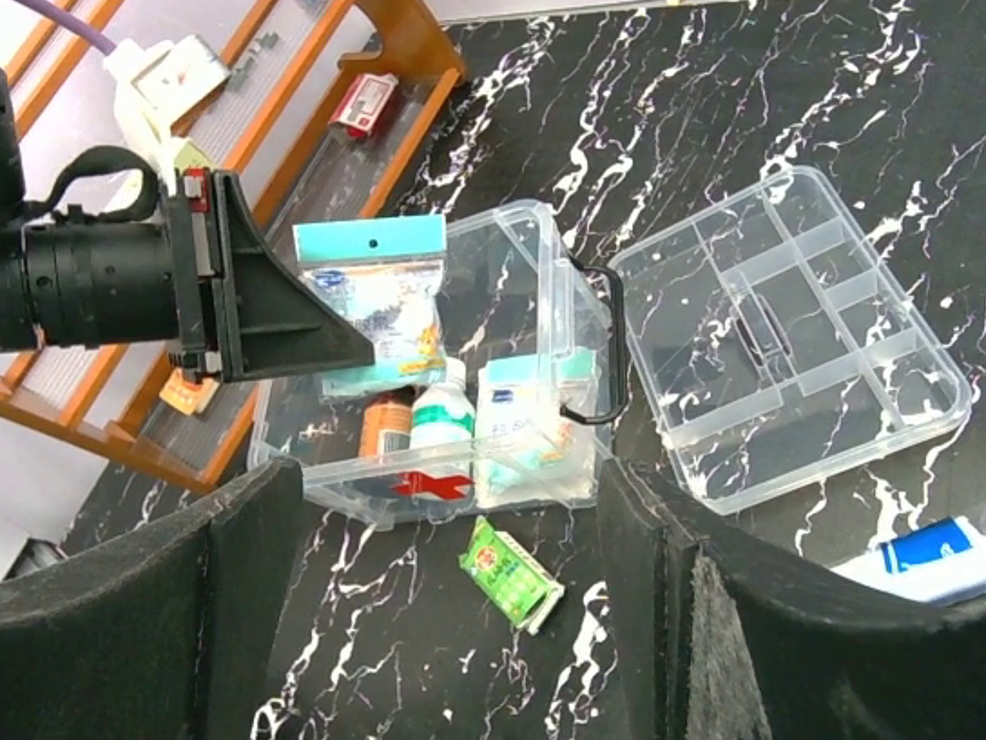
Would the lid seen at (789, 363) be left of centre in a horizontally flipped copy of this image?
A: no
B: yes
-> B
With the gripper at the image centre, which of its sides is less likely to bump the lid, left or right?
A: left
B: right
-> A
